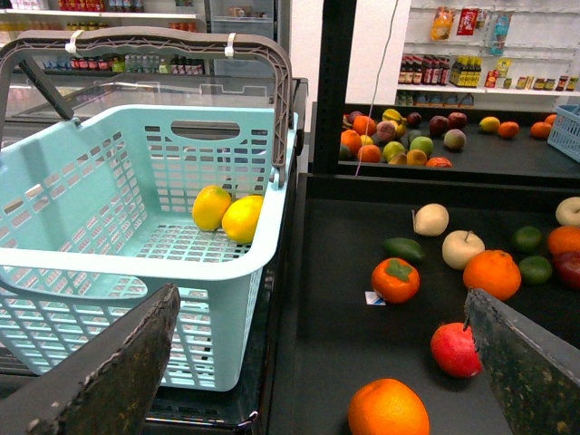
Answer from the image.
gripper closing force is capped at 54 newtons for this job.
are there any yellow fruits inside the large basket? yes, two of them
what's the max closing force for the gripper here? 54 newtons
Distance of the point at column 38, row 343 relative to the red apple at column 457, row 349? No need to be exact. 51 cm.
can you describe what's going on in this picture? it looks like a shop-style display with round produce spread over dark counters and a big pale basket on the left. shelves of bottles and packages are in the background. dark gripper fingers reach in from the bottom corners.
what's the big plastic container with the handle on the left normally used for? carrying shopping
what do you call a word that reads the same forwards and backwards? it's called a palindrome.
